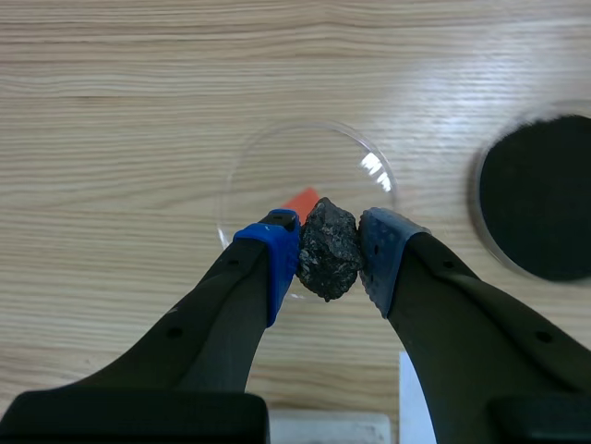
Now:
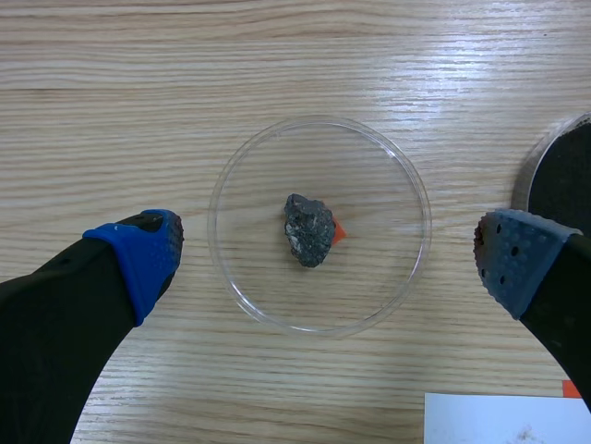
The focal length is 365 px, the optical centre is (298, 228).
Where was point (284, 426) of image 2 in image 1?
[275, 382]
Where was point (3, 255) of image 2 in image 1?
[43, 230]
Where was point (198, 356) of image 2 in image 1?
hidden
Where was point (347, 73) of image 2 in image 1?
[333, 85]
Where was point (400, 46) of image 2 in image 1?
[375, 65]
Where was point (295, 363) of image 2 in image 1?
[286, 324]
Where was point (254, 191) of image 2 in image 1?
[255, 178]
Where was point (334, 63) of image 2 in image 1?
[323, 78]
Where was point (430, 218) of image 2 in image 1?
[400, 201]
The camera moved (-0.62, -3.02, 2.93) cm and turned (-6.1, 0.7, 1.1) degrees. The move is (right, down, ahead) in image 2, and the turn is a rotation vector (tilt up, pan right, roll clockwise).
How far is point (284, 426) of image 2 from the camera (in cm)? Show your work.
In image 1: (275, 382)
Lens distortion: small
Without the rotation = (275, 382) rotated by (6.1, -0.7, -1.1) degrees = (274, 339)
Shift in y = 339 - 426 = -87 px
Pixels from centre = 339 - 228 = 111 px
Depth = (focal length × move down - pixels from centre × move ahead) / shift = (365 × (-3.02) - 111 × 2.93) / (-87) = (-1102.3 - 325.23) / (-87) = -1427.53 / (-87) = 16.4 cm
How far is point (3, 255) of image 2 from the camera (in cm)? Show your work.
In image 1: (43, 230)
Lens distortion: small
Without the rotation = (43, 230) rotated by (6.1, -0.7, -1.1) degrees = (35, 196)
Shift in y = 196 - 255 = -59 px
Pixels from centre = 196 - 228 = -32 px
Depth = (focal length × move down - pixels from centre × move ahead) / shift = (365 × (-3.02) - (-32) × 2.93) / (-59) = (-1102.3 - (-93.76)) / (-59) = -1008.54 / (-59) = 17.1 cm
